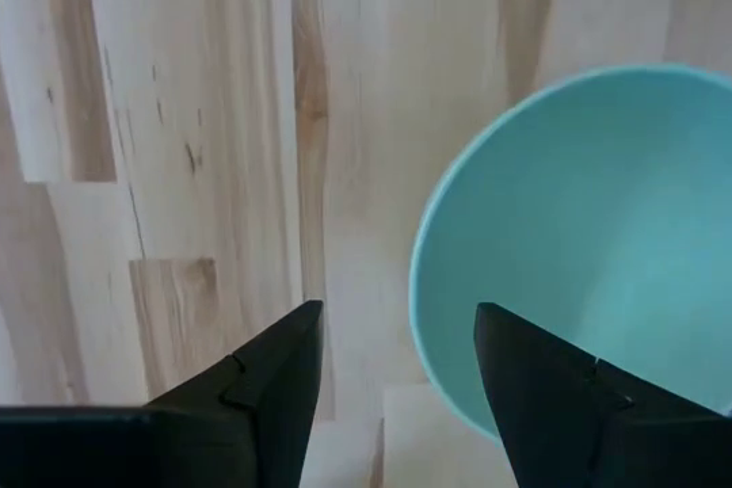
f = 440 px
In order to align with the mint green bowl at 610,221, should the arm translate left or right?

Right

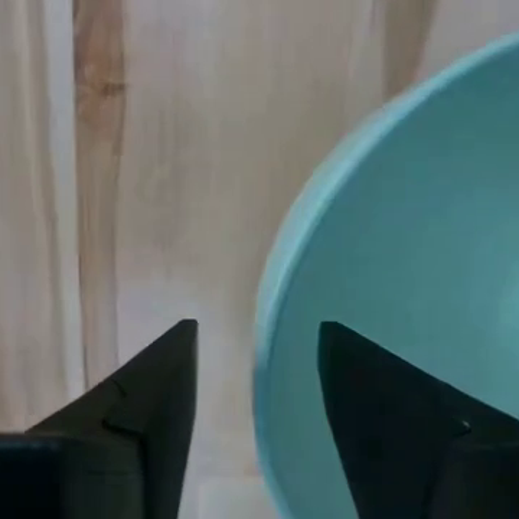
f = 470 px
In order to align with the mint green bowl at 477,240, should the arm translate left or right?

Right

